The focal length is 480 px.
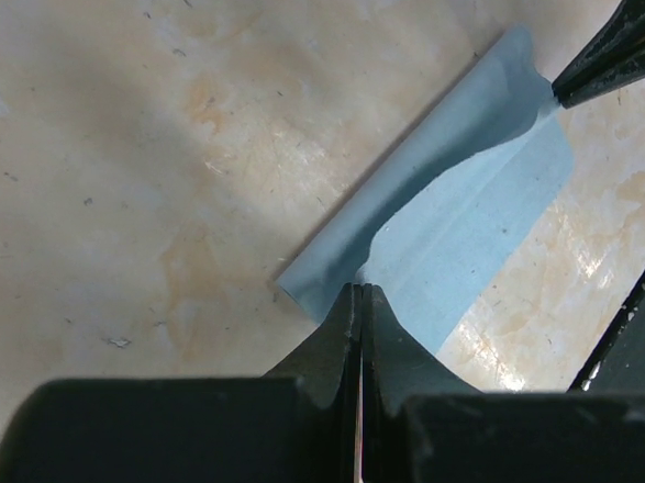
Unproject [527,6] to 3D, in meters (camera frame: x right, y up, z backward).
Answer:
(0.084, 0.097, -0.186)

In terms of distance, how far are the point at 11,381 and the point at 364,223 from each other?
111 mm

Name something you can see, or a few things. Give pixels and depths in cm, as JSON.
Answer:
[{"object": "cloth", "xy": [460, 209], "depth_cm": 18.3}]

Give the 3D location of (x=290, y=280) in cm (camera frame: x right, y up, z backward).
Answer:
(-1.0, -1.3, -15.8)

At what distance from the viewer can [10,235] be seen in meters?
0.126

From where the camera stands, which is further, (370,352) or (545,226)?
(545,226)

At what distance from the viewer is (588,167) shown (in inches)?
8.39

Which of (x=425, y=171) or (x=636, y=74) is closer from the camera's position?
(x=636, y=74)

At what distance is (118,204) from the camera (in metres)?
0.135

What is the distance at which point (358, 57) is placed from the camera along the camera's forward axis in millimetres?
159

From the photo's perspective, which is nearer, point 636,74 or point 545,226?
point 636,74

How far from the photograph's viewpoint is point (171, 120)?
13.8 cm

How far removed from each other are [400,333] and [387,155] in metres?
0.083

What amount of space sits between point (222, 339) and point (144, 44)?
8.8 cm

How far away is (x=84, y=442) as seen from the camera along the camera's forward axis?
0.032m

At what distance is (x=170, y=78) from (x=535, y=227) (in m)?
0.158

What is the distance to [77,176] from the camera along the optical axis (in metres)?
0.130

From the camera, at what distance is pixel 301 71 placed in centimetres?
15.1
